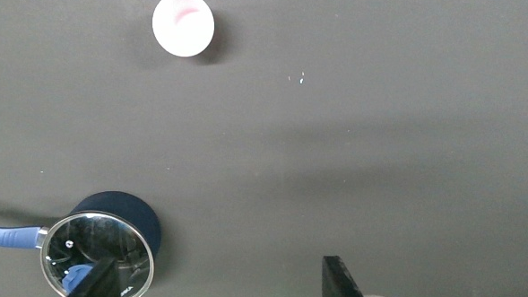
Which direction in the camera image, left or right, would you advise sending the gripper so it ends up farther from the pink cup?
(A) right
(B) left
(A) right
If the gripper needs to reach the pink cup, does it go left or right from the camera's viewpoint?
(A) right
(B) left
(B) left
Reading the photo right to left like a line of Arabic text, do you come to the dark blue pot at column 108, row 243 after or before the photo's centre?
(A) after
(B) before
(A) after
